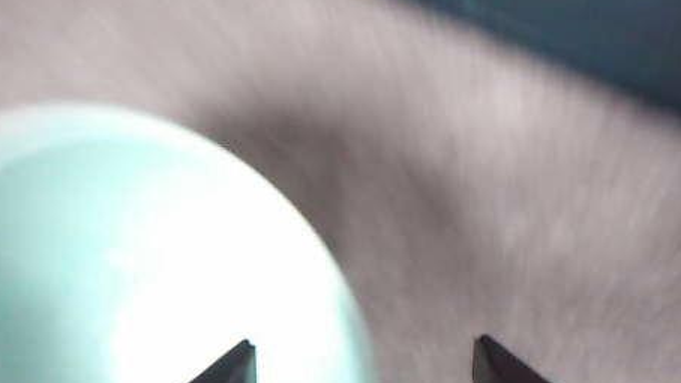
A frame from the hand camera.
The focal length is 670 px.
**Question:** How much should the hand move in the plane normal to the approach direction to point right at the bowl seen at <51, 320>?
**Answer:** left by 81mm; down by 21mm

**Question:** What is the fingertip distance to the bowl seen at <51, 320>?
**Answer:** 96mm

